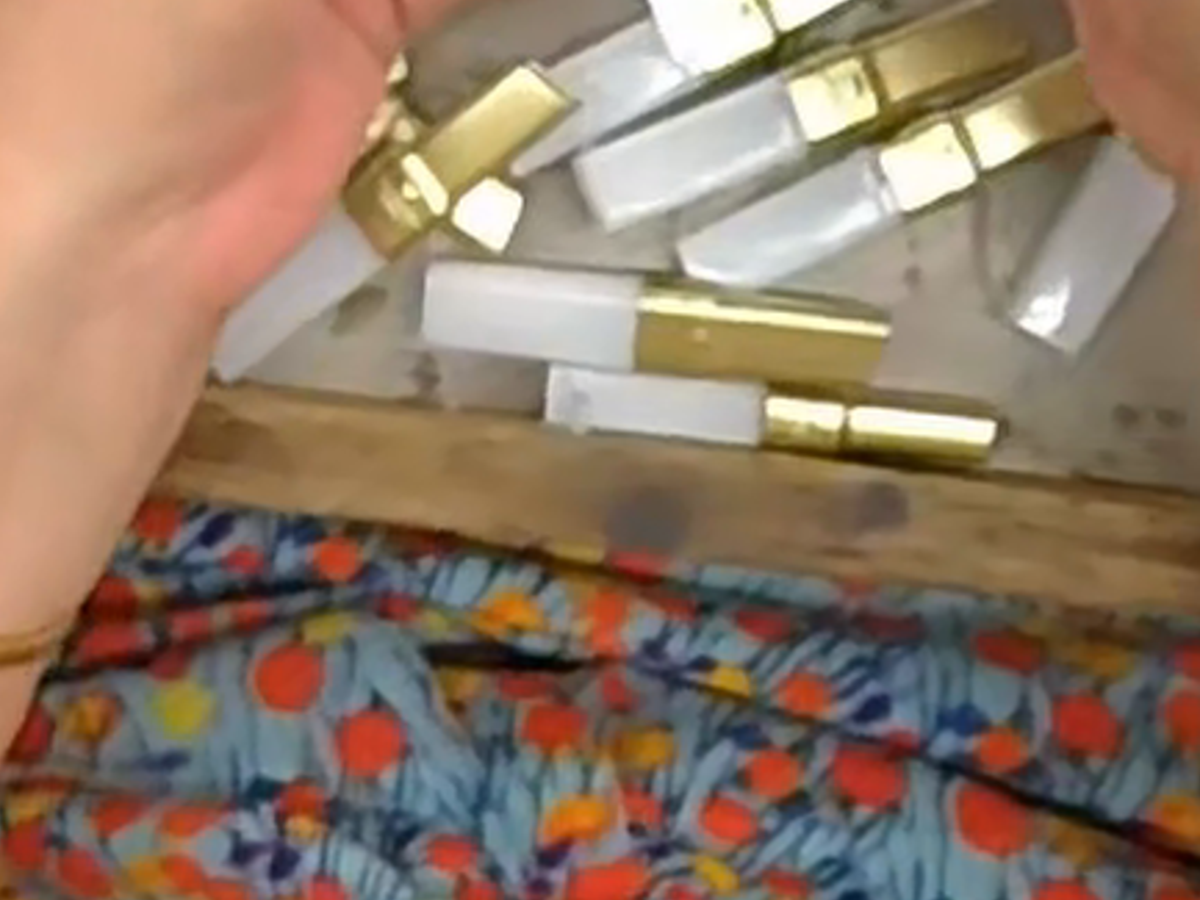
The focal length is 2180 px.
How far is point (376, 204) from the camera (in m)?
0.351
